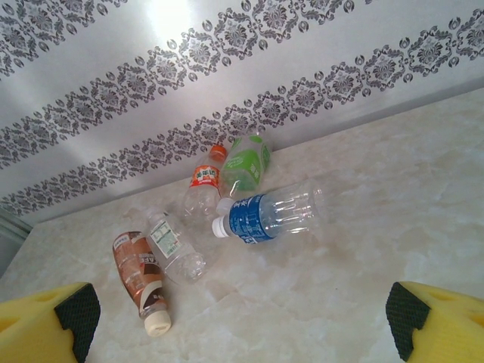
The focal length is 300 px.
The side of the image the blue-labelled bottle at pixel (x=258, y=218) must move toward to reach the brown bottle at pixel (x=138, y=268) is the left.
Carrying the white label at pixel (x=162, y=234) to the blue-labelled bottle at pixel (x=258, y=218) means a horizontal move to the right in the frame.
